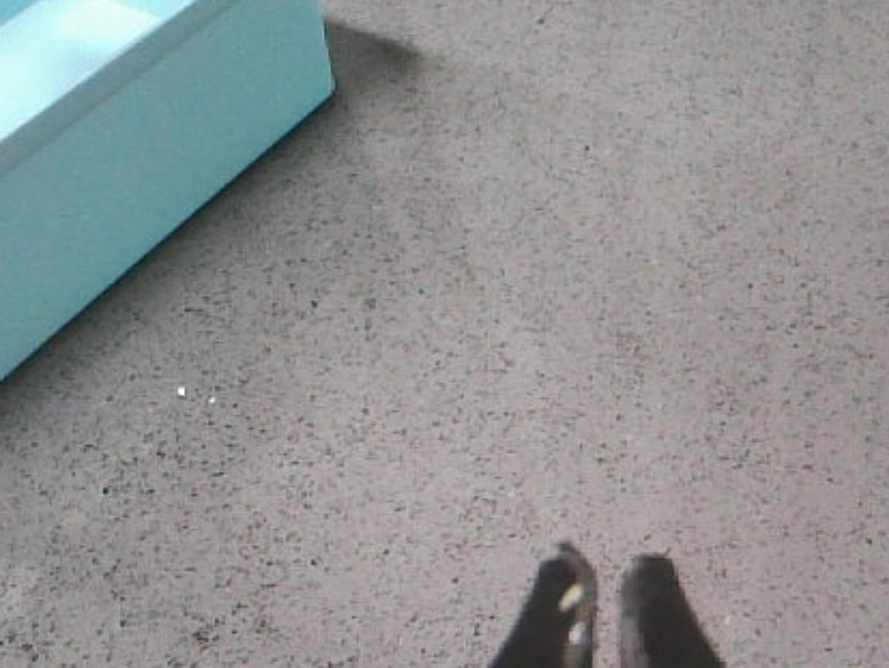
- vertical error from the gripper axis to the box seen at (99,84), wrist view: 19mm up.
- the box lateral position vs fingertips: 201mm left.
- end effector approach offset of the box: 349mm.
